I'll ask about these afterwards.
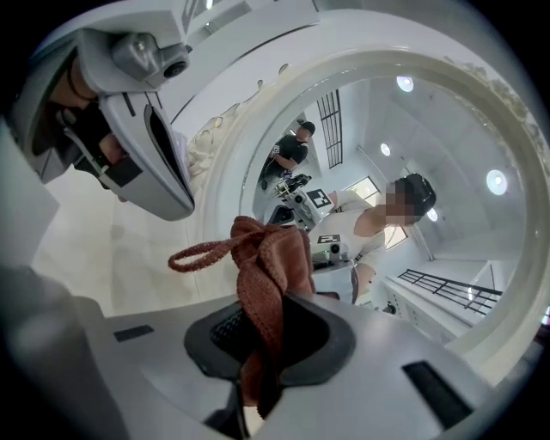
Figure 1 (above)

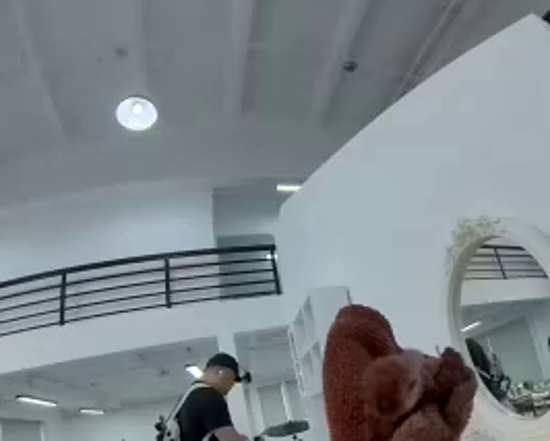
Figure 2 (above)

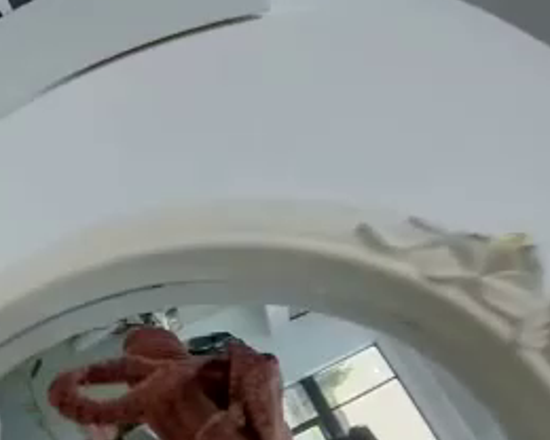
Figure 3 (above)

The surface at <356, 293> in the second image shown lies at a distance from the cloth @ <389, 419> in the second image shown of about 180.4 cm.
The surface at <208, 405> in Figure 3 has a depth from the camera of 8.4 cm.
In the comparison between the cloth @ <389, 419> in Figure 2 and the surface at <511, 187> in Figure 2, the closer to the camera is the cloth @ <389, 419> in Figure 2.
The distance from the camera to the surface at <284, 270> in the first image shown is 10.2 cm.
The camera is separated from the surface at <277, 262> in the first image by 9.7 cm.
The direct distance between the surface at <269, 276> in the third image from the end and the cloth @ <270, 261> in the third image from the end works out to 1.1 cm.
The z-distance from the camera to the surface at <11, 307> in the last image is 19.1 cm.
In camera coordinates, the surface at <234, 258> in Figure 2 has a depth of 484.0 cm.
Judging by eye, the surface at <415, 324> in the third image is 17.1 cm from the camera.
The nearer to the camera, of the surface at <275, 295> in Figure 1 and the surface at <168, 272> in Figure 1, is the surface at <275, 295> in Figure 1.
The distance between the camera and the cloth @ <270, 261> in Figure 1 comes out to 9.4 cm.
